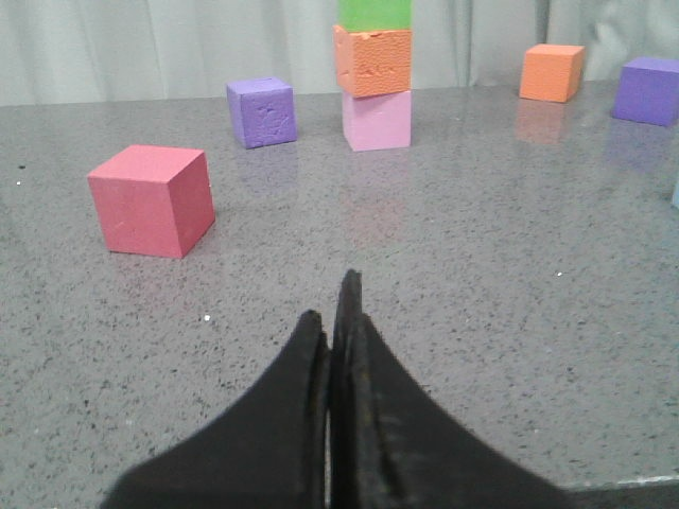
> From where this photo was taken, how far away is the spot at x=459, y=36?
It's about 29.0 inches away.
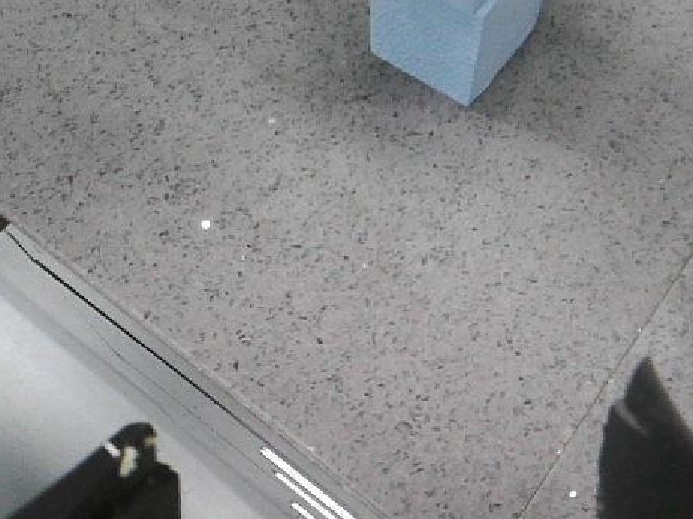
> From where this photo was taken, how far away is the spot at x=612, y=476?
It's about 4.2 inches away.
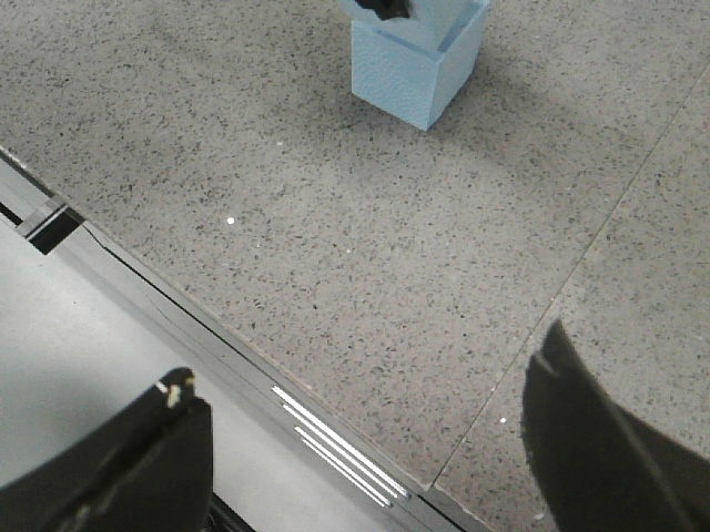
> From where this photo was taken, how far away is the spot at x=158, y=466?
It's about 3.6 inches away.
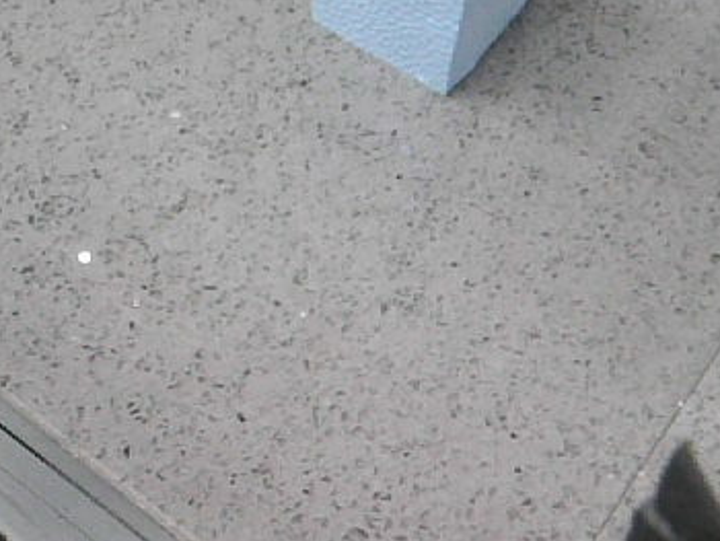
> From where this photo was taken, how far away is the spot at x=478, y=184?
It's about 13.6 inches away.
